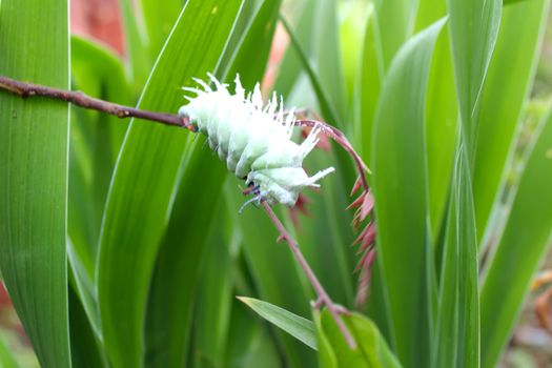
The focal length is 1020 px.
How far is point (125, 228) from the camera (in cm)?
53.6
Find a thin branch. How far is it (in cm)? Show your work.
Pixel: (310, 276)
Edges: (263, 201), (355, 347)
Size in pixels = √((355 - 263)² + (347 - 201)²) = 173 px
Actual size ≈ 6.4 cm
Depth = focal length · actual size / size in pixels = 1020 · 6.4 / 173 = 37.7 cm
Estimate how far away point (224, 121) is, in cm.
39.8
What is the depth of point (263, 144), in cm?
38.7
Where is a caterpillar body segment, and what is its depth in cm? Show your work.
Pixel: (253, 139)
Edges: (184, 88), (317, 185)
Size in pixels = √((317 - 184)² + (185 - 88)²) = 165 px
Actual size ≈ 6.3 cm
Depth = focal length · actual size / size in pixels = 1020 · 6.3 / 165 = 38.9 cm
